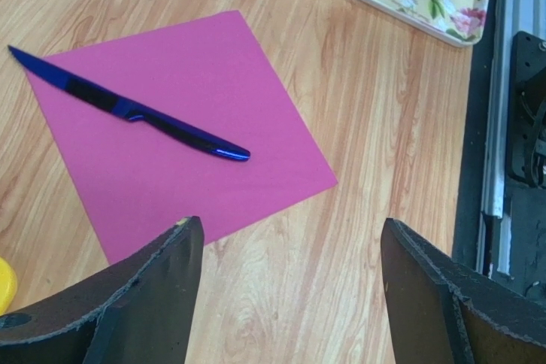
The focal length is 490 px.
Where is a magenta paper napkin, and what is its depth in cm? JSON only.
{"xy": [227, 88], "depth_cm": 44.4}
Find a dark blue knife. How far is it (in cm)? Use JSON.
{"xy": [129, 107], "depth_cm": 40.5}
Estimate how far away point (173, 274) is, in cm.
11.3
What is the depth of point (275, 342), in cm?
37.2
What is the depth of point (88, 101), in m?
0.399
